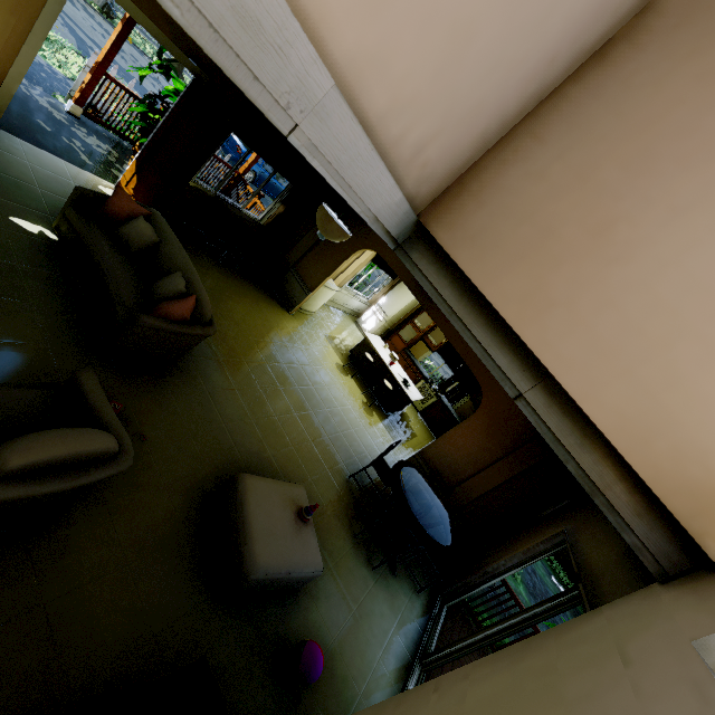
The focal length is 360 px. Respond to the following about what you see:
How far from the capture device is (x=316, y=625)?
3465 millimetres

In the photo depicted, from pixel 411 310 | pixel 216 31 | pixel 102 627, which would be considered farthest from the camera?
pixel 411 310

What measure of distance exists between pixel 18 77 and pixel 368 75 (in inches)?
218

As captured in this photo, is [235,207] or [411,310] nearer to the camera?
[235,207]

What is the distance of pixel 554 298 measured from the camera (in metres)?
1.57

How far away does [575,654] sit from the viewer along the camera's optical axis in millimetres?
1364

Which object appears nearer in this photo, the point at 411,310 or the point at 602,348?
the point at 602,348

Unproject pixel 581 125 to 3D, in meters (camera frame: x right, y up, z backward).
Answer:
(0.98, 1.02, -1.57)

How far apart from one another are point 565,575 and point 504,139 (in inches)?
640

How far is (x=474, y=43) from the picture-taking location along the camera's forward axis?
1.18 meters

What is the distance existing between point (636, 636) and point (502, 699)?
56 cm

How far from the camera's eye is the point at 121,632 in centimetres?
230

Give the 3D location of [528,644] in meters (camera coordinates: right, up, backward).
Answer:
(0.76, -1.26, -1.58)

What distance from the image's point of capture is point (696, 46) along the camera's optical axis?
1418 millimetres

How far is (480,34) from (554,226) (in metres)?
0.79

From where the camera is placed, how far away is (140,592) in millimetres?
2521

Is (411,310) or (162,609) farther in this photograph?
(411,310)

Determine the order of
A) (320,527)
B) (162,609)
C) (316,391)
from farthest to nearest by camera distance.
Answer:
(316,391) → (320,527) → (162,609)

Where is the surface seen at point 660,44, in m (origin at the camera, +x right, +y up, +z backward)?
(1.24, 1.29, -1.47)

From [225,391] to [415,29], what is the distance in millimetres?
4279

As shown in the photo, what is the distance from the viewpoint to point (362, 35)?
0.96 meters

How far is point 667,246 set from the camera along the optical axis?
142 centimetres

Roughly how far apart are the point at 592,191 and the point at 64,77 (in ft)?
37.2
